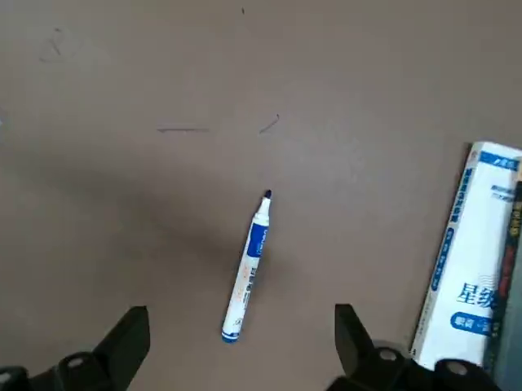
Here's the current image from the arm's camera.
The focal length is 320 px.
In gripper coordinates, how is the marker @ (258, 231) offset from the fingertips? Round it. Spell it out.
Zero centimetres to the right / one centimetre up / eleven centimetres forward
